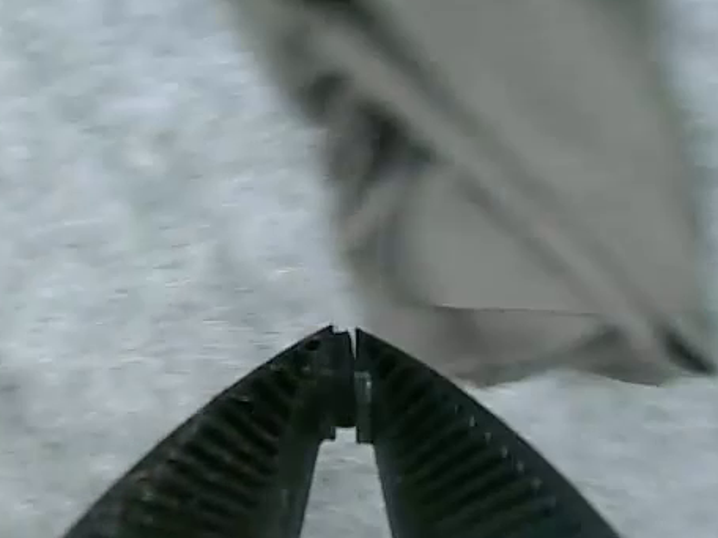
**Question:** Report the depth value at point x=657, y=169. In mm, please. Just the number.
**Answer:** 175

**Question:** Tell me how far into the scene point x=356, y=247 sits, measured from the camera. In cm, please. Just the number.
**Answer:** 19.6

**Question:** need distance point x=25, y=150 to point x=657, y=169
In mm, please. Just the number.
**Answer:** 163

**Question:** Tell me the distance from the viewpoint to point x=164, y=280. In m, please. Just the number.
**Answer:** 0.209

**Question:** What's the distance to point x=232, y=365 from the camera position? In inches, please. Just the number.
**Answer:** 8.7

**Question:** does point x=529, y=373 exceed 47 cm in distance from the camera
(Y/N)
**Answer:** N

